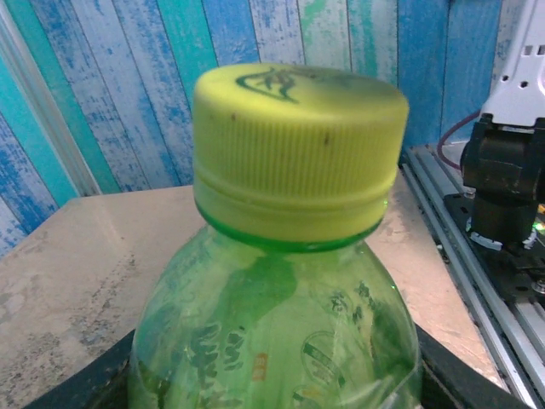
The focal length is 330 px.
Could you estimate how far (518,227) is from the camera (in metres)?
0.356

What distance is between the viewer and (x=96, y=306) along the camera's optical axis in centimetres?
43.1

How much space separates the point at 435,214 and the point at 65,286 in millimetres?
552

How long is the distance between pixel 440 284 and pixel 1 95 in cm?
81.2

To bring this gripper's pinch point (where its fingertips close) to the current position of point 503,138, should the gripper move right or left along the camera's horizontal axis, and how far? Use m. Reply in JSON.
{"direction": "right", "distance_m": 0.221}

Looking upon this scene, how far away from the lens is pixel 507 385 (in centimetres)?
27.0

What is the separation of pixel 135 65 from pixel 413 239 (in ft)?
1.948

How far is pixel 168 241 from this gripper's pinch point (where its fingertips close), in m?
0.472

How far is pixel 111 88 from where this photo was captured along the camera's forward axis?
67.9 centimetres

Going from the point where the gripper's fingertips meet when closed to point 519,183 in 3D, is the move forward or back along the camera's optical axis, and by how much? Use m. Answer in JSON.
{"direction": "forward", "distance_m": 0.217}

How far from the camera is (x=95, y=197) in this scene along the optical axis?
73.5 cm

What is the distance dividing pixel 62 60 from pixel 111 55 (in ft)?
0.361

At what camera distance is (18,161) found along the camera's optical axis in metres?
0.651

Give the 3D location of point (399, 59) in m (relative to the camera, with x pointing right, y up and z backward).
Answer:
(0.225, 0.260, -0.590)

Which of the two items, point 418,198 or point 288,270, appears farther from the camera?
point 418,198

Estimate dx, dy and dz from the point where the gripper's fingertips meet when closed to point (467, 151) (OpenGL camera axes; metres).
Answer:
(0.201, 0.089, -0.247)

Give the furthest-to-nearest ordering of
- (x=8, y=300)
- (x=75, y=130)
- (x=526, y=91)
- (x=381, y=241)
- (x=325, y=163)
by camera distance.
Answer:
(x=75, y=130), (x=8, y=300), (x=381, y=241), (x=526, y=91), (x=325, y=163)

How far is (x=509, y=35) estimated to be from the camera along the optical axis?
1.809ft

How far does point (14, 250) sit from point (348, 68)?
0.692m

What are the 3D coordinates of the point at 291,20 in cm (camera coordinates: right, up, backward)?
(3.1, 31.9, -57.3)

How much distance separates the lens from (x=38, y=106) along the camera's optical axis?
69.3cm

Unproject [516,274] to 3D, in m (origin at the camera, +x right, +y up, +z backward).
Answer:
(0.255, -0.073, -0.346)

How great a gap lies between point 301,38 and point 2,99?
578mm

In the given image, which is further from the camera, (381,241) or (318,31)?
(318,31)

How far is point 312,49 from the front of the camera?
594 millimetres

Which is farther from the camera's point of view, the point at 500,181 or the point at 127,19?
the point at 127,19

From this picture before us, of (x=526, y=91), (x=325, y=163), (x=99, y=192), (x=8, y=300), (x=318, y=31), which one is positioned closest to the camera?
(x=325, y=163)
